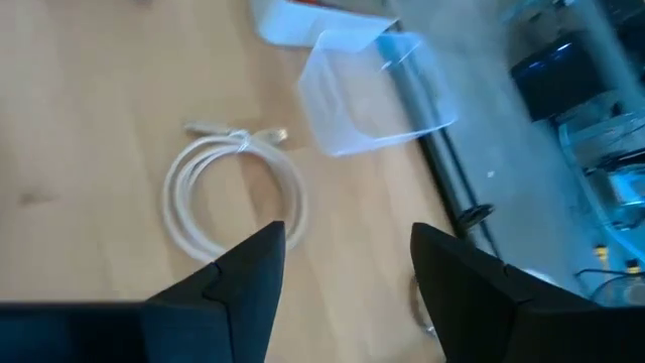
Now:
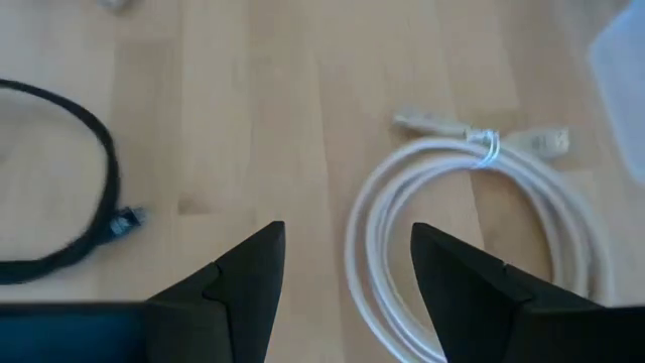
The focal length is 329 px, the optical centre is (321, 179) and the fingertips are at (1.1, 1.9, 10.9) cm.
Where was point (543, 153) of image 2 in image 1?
[274, 141]
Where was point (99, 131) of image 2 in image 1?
out of view
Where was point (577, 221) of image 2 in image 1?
[293, 177]
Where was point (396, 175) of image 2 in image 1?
[191, 159]
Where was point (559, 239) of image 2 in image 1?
[286, 187]
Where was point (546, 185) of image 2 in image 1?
[277, 158]
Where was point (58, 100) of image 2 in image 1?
out of view
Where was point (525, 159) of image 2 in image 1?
[265, 145]
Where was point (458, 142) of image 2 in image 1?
[225, 138]
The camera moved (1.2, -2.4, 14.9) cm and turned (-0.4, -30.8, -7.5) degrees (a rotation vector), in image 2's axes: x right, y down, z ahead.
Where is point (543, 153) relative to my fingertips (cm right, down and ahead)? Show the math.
In image 1: (274, 141)
Lens distortion: small
Corrected for the turn = (274, 141) rotated by (0.4, 30.8, 7.5) degrees = (464, 142)
Parallax in x = 464 - 543 = -79 px
Pixels from centre = 464 - 321 = 143 px
Depth = (focal length · move right - pixels from centre · move ahead) / parallax = (329 · 1.2 - 143 · 14.9) / (-79) = (394.8 - 2130.7) / (-79) = -1735.9 / (-79) = 22.0 cm
Right of the camera ≈ 15.1 cm
Down from the camera ≈ -1.8 cm
Offset = (right, down, depth) - fingertips = (15.1, -1.8, 22.0) - (1.1, 1.9, 10.9) = (14.0, -3.7, 11.1) cm
Between the fingers? no
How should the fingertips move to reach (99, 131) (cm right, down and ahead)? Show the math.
In image 1: out of view, so can't triangulate
Depth by eye ≈ 18.7 cm
Right of the camera ≈ -12.8 cm
Down from the camera ≈ -2.8 cm
Offset = (right, down, depth) - fingertips = (-12.8, -2.8, 18.7) - (1.1, 1.9, 10.9) = (-13.9, -4.7, 7.8) cm
Between the fingers? no
